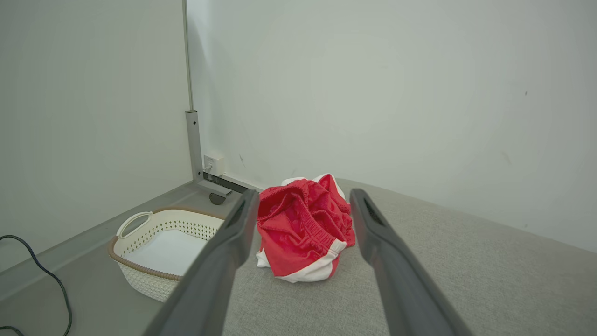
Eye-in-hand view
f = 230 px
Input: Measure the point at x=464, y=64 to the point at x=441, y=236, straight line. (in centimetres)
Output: 47.3 centimetres
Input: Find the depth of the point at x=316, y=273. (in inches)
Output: 9.9 inches
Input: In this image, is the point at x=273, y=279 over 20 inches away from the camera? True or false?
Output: false
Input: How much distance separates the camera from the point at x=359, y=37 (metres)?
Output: 0.662 metres
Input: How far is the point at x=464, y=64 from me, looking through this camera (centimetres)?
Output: 57.4 centimetres
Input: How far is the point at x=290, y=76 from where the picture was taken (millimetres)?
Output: 798 millimetres
